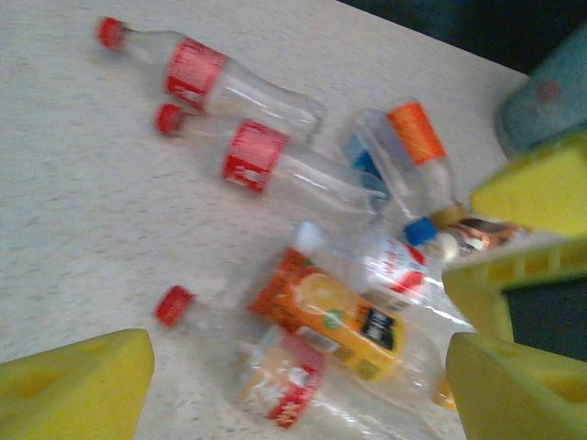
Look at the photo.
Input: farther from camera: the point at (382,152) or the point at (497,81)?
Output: The point at (497,81)
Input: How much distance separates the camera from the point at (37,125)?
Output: Approximately 32.8 cm
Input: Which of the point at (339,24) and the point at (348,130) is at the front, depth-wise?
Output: The point at (348,130)
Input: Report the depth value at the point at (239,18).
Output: Approximately 48.5 cm
